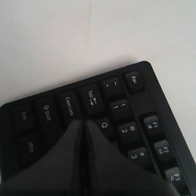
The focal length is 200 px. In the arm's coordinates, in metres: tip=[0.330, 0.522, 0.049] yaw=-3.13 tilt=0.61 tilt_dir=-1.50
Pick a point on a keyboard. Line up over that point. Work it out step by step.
Keyboard: at (142, 122)
Spot straight below the gripper: (82, 144)
Gap right in the image: about 0.046 m
Gap up in the image: about 0.018 m
Image right, in the arm's axes = (cos(yaw), sin(yaw)) = (cos(-3.13), sin(-3.13)) = (-1.000, -0.012)
Image up, in the arm's axes = (-sin(yaw), cos(yaw)) = (0.012, -1.000)
Move = gap right * image right + gap up * image up = 0.046 * (-1.000, -0.012) + 0.018 * (0.012, -1.000) = (-0.046, -0.019) m
Target = tip + move = (0.330, 0.522) + (-0.046, -0.019) = (0.284, 0.503) m
Distance to move = sqrt((-0.046)^2 + (-0.019)^2) = 0.050 m
Lined up already (within 0.02 m)? 0.050 >= 0.02, so no
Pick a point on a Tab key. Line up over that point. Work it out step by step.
Tab key: at (92, 98)
Spot straight below the gripper: (82, 144)
Gap right in the image: about 0.008 m
Gap up in the image: about 0.037 m
Image right, in the arm's axes = (cos(yaw), sin(yaw)) = (cos(-3.13), sin(-3.13)) = (-1.000, -0.012)
Image up, in the arm's axes = (-sin(yaw), cos(yaw)) = (0.012, -1.000)
Move = gap right * image right + gap up * image up = 0.008 * (-1.000, -0.012) + 0.037 * (0.012, -1.000) = (-0.008, -0.037) m
Target = tip + move = (0.330, 0.522) + (-0.008, -0.037) = (0.322, 0.485) m
Distance to move = sqrt((-0.008)^2 + (-0.037)^2) = 0.038 m
Lined up already (within 0.02 m)? 0.038 >= 0.02, so no
